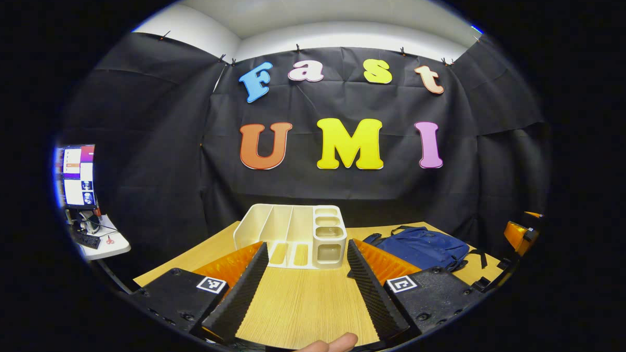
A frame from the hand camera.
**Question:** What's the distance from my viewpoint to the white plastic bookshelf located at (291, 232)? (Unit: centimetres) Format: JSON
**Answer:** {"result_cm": 58.5}

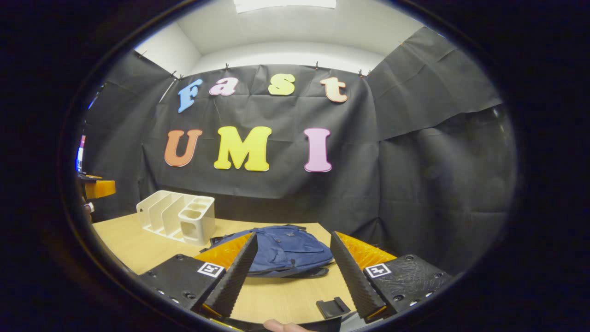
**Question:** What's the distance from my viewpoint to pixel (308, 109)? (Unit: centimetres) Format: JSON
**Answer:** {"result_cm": 90.6}

